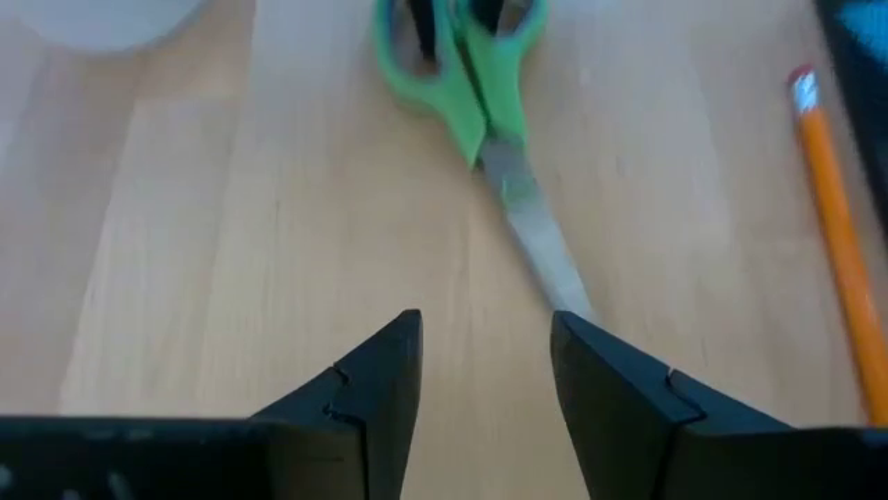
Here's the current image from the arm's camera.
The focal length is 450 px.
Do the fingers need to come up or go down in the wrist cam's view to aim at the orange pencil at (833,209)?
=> Camera frame says up.
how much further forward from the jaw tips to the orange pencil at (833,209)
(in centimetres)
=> It's 5.5 centimetres.
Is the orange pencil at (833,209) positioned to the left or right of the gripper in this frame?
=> Right!
